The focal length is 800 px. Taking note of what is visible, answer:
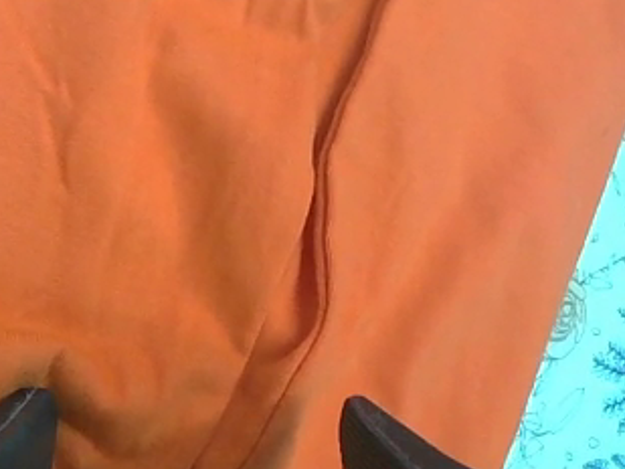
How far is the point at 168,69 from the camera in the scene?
0.16 meters

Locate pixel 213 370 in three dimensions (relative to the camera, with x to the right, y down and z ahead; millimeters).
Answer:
(-21, 29, 166)

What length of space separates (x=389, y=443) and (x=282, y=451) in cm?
6.6

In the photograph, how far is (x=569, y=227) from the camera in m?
0.25

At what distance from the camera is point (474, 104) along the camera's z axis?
8.72 inches

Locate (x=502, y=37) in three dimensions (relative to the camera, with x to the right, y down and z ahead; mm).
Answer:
(50, -52, 229)

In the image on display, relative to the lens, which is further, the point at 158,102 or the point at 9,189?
the point at 158,102

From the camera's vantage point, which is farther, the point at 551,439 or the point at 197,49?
the point at 551,439

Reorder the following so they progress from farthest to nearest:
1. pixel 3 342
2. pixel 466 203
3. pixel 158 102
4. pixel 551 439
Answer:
pixel 551 439, pixel 466 203, pixel 158 102, pixel 3 342

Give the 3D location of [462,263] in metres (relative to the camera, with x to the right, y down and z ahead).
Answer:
(0.039, 0.008, 0.217)

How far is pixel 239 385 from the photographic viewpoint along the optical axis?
6.80 inches

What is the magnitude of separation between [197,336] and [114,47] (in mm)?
60

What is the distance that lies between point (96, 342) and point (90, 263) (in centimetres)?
1.5

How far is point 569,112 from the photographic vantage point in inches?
9.71

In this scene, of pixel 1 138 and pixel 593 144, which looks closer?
pixel 1 138

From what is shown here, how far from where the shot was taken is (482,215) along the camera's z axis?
223 millimetres

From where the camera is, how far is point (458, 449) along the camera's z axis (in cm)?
21.5

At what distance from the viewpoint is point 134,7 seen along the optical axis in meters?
0.15

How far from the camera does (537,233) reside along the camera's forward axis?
0.24 m

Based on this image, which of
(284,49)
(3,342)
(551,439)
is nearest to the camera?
(3,342)

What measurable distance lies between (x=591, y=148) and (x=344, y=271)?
0.10m

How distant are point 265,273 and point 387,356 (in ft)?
0.14

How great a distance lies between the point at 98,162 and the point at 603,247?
17.4cm
